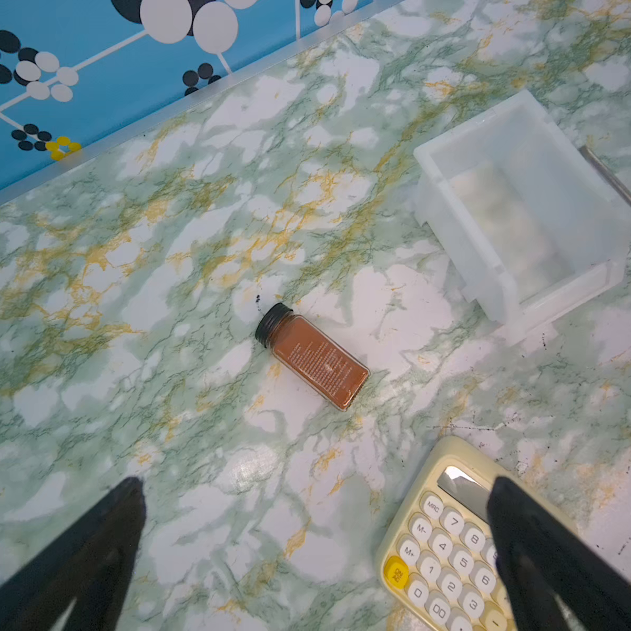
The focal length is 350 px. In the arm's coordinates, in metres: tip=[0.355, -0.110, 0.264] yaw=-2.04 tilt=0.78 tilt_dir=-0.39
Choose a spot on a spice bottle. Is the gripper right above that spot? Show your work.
Spice bottle: at (299, 345)
Going straight down, the gripper lands at: (328, 438)
Offset right in the image ≈ -0.021 m
Offset up in the image ≈ 0.075 m
Image right, in the arm's axes = (cos(yaw), sin(yaw)) = (cos(-2.04), sin(-2.04)) = (-0.452, -0.892)
Image up, in the arm's axes = (-sin(yaw), cos(yaw)) = (0.892, -0.452)
Move = offset right * image right + offset up * image up = -0.021 * (-0.452, -0.892) + 0.075 * (0.892, -0.452) = (0.076, -0.015) m
Target = tip + move = (0.355, -0.110) + (0.076, -0.015) = (0.431, -0.125) m
Length of the move = sqrt(0.076^2 + (-0.015)^2) = 0.077 m
Lined up (within 0.02 m)? 0.077 >= 0.02, so no
